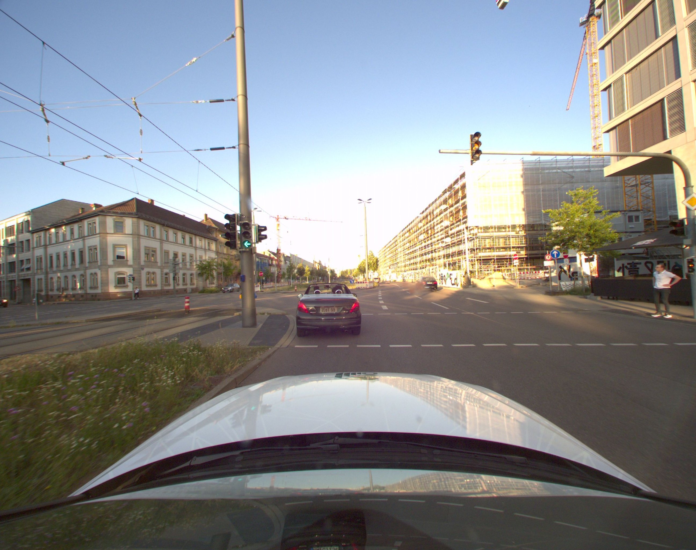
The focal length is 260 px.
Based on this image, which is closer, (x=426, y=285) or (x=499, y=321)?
(x=499, y=321)

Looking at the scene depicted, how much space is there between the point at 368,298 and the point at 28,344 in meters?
16.1

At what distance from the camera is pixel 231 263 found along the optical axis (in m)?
59.0

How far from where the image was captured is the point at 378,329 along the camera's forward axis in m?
7.59

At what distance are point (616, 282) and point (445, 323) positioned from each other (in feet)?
37.1

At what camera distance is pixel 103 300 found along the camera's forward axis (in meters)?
36.2

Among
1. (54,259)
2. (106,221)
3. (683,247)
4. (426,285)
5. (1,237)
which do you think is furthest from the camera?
(1,237)

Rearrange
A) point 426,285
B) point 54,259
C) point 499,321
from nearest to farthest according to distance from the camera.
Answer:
1. point 499,321
2. point 426,285
3. point 54,259

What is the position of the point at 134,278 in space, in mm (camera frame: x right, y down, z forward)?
(-31831, 702, 38022)

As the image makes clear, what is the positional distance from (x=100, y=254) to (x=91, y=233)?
3.93 metres

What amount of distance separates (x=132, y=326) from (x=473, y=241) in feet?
168

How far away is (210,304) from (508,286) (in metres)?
27.5

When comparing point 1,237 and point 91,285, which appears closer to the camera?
point 91,285

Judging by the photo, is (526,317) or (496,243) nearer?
(526,317)

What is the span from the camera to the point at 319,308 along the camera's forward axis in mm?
6246

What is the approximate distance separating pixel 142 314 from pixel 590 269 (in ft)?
116

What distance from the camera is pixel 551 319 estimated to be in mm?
9183

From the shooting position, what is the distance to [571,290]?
57.4 ft

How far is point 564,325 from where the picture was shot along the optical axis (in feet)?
26.4

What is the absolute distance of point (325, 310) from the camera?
20.6 feet

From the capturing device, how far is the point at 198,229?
57.7 meters

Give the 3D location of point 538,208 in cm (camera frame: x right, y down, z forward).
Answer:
(3372, -1171, 4737)

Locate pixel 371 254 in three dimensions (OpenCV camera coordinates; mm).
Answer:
(2958, -3010, 41686)
